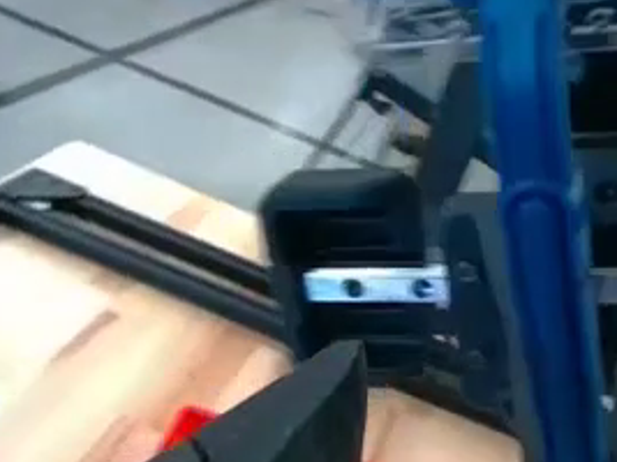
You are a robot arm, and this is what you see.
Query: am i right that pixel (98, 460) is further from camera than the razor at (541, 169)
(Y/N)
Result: Y
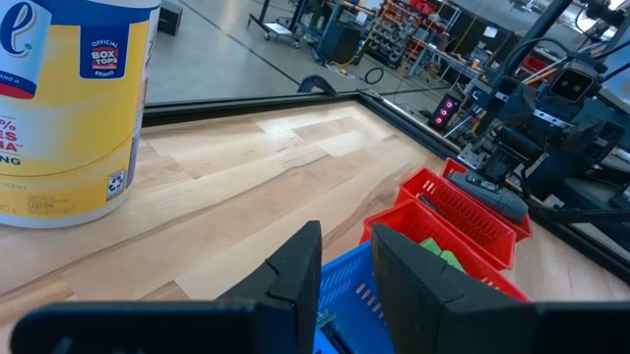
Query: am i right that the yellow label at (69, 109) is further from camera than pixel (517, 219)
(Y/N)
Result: N
